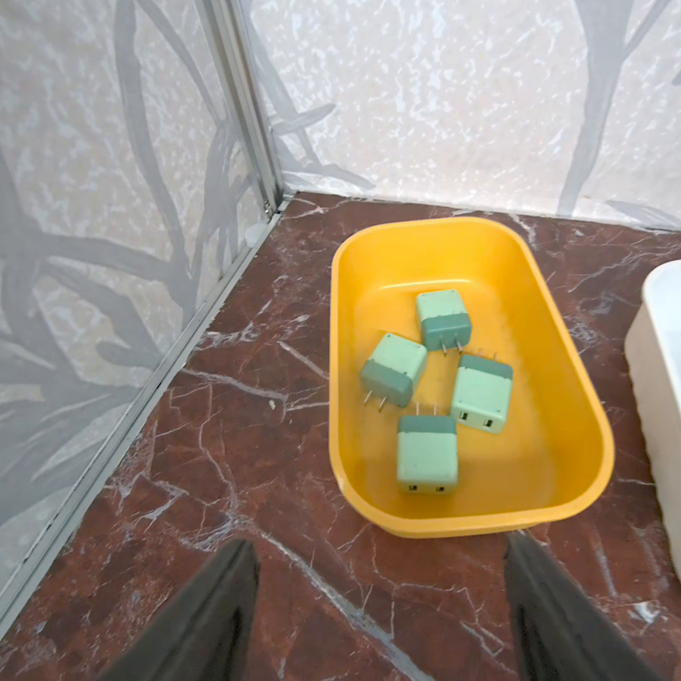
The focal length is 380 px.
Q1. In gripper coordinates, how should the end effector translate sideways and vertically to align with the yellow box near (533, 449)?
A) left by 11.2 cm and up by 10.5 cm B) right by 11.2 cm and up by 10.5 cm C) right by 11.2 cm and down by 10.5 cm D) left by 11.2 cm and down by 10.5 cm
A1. C) right by 11.2 cm and down by 10.5 cm

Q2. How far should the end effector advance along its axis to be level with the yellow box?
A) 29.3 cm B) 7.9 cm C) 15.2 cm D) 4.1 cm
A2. C) 15.2 cm

